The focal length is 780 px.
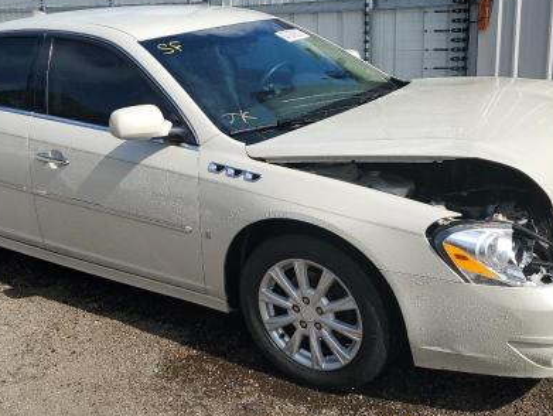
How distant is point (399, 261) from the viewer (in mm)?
3092

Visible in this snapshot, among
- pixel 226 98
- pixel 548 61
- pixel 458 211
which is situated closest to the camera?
pixel 458 211

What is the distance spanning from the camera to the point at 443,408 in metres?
3.36

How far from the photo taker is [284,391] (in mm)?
3535

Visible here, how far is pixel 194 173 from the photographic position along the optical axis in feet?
12.0

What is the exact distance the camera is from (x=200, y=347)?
4000mm

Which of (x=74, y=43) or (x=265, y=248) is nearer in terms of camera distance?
(x=265, y=248)

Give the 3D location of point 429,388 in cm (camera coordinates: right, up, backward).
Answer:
(68, -80, -351)

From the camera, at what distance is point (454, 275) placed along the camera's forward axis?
2995 millimetres

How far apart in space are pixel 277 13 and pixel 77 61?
257 inches

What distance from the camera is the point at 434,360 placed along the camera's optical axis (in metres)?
3.19

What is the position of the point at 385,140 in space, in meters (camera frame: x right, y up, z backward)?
(0.46, 0.29, -3.33)

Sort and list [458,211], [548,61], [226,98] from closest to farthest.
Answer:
1. [458,211]
2. [226,98]
3. [548,61]

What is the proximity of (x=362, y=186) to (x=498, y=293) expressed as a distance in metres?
0.71

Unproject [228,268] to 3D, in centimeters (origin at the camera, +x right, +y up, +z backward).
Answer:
(-23, -28, -370)

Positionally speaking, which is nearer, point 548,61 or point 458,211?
point 458,211

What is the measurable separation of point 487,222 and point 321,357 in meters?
0.97

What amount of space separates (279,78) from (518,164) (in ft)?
5.03

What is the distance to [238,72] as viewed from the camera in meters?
4.08

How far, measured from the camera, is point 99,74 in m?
4.13

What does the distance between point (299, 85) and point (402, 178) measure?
1058mm

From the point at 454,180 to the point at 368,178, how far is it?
0.39m
